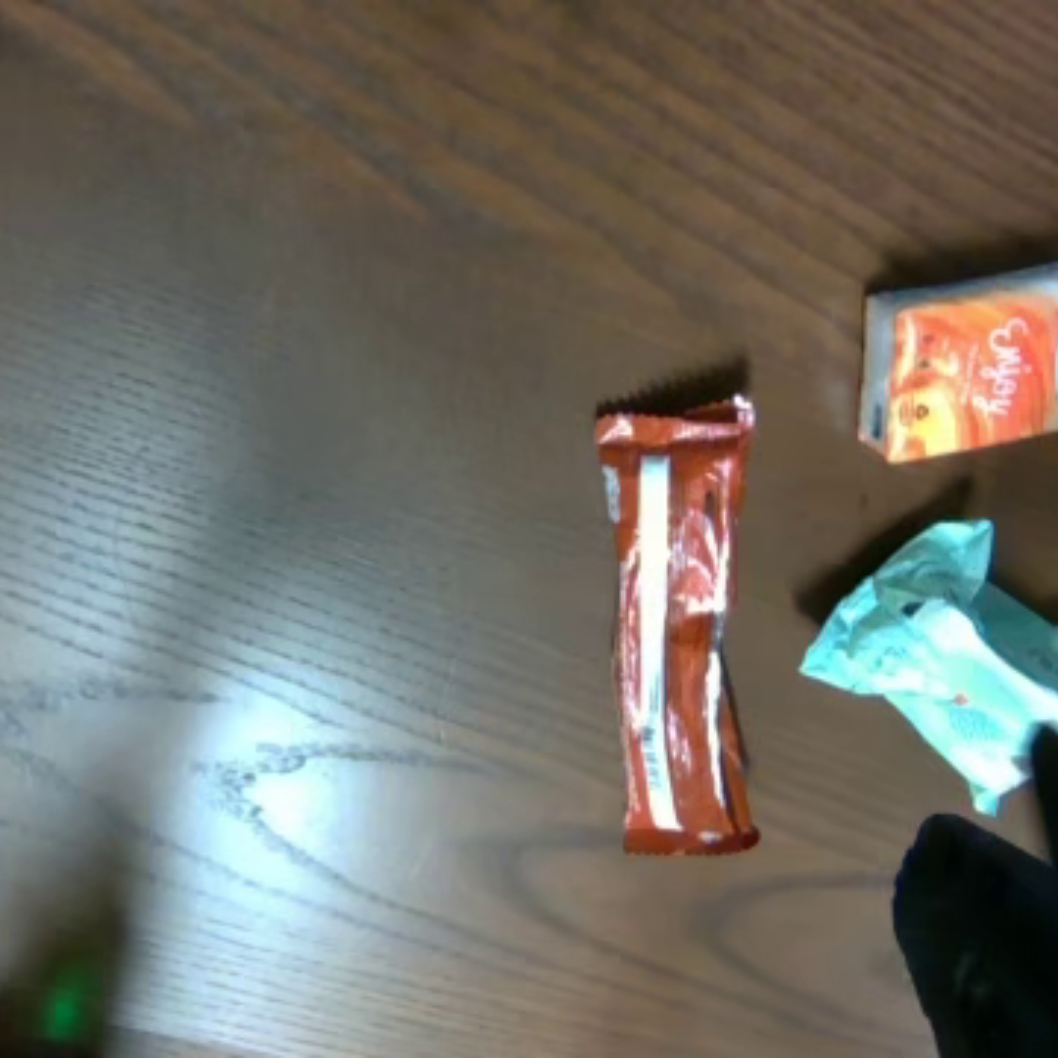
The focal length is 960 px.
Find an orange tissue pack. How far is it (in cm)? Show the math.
Position in the image: (991, 348)
Endpoints: (975, 280), (1004, 442)
Span in the image = sqrt((1004 - 975)^2 + (442 - 280)^2) = 165 px
Physical span ≈ 5.2 cm
Distance from the camera = focal length * physical span / span in the image = 960 * 5.2 / 165 = 30.3 cm
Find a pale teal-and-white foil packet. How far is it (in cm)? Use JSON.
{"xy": [933, 642], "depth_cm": 31.7}
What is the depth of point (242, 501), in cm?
32.4
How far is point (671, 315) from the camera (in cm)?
31.4
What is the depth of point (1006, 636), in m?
0.328
